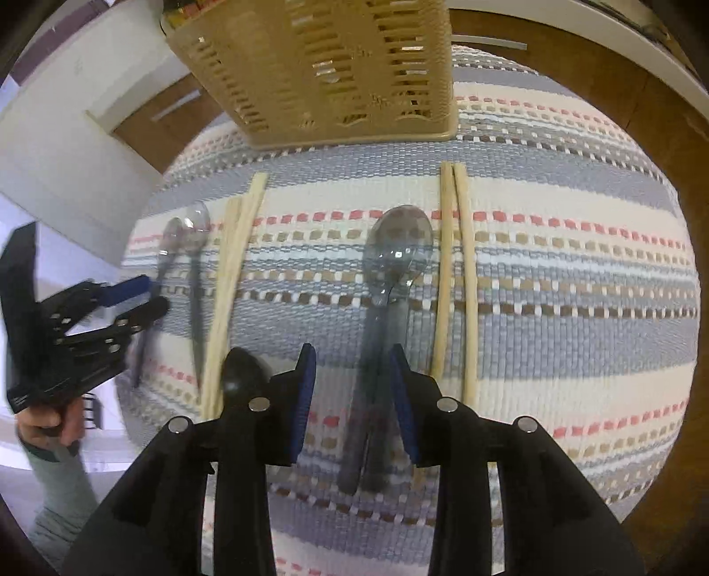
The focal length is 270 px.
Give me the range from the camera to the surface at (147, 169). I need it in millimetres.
~483 millimetres.
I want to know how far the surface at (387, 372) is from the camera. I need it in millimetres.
~140 millimetres.
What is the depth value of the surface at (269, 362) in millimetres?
~160 millimetres.
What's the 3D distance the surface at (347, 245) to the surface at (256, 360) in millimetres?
~88 millimetres.
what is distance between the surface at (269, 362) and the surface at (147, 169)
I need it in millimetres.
~655 millimetres.
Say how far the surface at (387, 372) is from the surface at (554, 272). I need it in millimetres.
~114 millimetres.
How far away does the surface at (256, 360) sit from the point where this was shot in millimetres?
~149 millimetres.
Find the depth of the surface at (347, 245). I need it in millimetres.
~168 millimetres.
